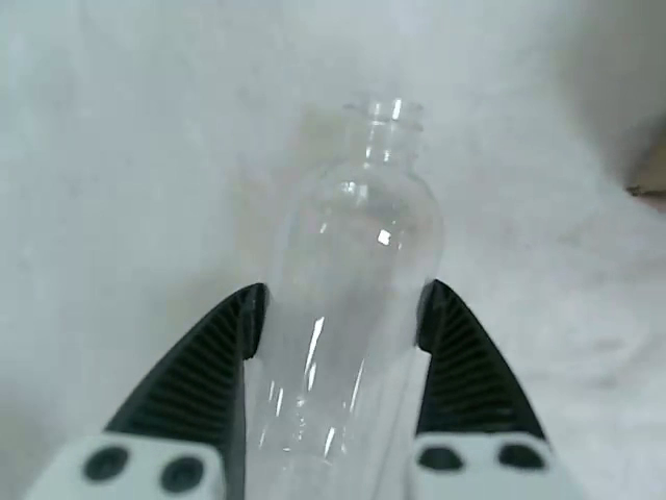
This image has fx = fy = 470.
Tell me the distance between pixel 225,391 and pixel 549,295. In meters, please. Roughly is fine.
0.09 m

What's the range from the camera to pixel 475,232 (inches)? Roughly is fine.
5 in

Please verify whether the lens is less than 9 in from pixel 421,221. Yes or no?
yes

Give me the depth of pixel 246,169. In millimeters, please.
146 mm

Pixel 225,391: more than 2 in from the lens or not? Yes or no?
yes

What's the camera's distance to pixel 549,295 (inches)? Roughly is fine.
5 in

